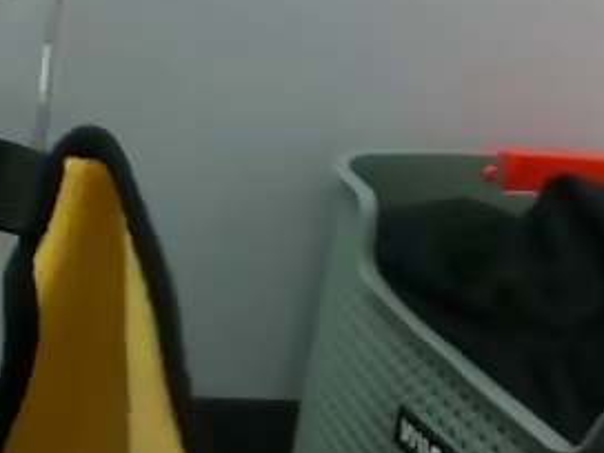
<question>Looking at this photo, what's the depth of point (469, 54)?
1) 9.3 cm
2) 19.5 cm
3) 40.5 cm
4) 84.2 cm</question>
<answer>4) 84.2 cm</answer>
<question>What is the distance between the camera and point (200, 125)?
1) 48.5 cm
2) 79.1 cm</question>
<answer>2) 79.1 cm</answer>
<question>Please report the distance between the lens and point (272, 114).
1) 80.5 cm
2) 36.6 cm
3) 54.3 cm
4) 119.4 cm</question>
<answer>1) 80.5 cm</answer>
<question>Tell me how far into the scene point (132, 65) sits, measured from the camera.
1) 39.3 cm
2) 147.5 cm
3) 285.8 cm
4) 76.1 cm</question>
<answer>4) 76.1 cm</answer>
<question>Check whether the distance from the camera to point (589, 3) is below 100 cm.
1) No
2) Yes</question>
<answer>2) Yes</answer>
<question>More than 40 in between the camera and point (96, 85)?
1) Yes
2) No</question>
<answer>2) No</answer>
